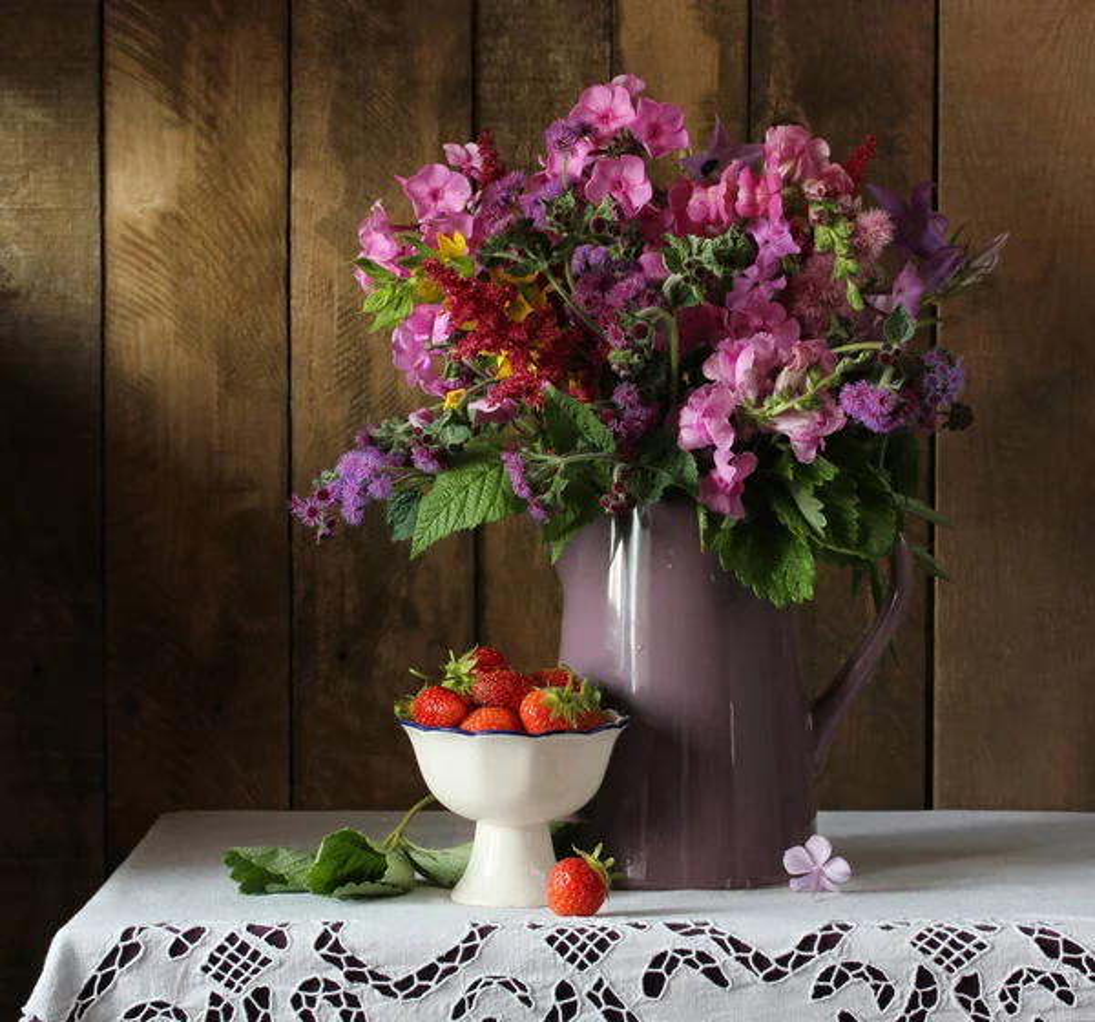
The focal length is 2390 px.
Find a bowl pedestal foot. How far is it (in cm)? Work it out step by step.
Location: (508, 867)
Edge pixels: (460, 904), (550, 833)
Apparent span = √((550 − 460)² + (904 − 833)²) = 115 px
Physical span ≈ 5.9 cm
Depth = focal length × physical span / apparent span = 2390 × 5.9 / 115 = 122.6 cm
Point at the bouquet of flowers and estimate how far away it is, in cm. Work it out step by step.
Location: (659, 344)
Edge pixels: (391, 344), (960, 360)
Apparent span = √((960 − 391)² + (360 − 344)²) = 569 px
Physical span ≈ 29.8 cm
Depth = focal length × physical span / apparent span = 2390 × 29.8 / 569 = 125.2 cm
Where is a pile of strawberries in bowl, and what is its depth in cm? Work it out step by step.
Location: (504, 698)
Edge pixels: (400, 699), (615, 716)
Apparent span = √((615 − 400)² + (716 − 699)²) = 216 px
Physical span ≈ 11.1 cm
Depth = focal length × physical span / apparent span = 2390 × 11.1 / 216 = 122.8 cm
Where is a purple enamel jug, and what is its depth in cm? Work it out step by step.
Location: (701, 703)
Edge pixels: (654, 506), (745, 886)
Apparent span = √((745 − 654)² + (886 − 506)²) = 391 px
Physical span ≈ 20.9 cm
Depth = focal length × physical span / apparent span = 2390 × 20.9 / 391 = 127.8 cm
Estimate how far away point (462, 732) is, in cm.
121.1
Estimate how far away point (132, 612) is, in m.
1.534
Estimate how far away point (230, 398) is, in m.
1.540
